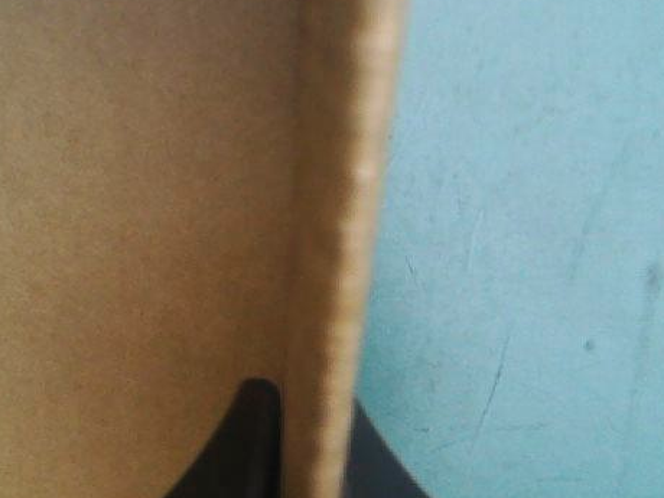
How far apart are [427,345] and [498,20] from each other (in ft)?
0.452

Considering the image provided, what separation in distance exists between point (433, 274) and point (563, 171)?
0.222 ft

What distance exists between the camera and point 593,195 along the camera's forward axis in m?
0.297

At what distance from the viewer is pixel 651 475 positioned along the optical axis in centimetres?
29.0

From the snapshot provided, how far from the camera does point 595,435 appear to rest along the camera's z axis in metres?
0.290

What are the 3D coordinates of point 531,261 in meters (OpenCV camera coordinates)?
(0.080, 0.005, 0.295)

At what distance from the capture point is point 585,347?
0.293 m

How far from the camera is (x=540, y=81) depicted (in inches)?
11.84

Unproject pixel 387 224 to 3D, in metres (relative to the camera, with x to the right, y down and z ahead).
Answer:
(0.023, -0.010, 0.295)

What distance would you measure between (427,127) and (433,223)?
40 mm

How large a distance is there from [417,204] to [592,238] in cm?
7.1

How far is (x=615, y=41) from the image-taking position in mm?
303

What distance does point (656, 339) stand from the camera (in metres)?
0.293

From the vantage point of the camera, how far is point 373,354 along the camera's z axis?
0.955ft

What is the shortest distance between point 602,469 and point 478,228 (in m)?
0.106

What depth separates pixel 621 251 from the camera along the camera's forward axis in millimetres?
296

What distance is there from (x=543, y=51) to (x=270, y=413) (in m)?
0.243

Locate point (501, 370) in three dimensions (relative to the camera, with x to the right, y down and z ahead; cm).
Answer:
(6.8, 4.9, 29.2)
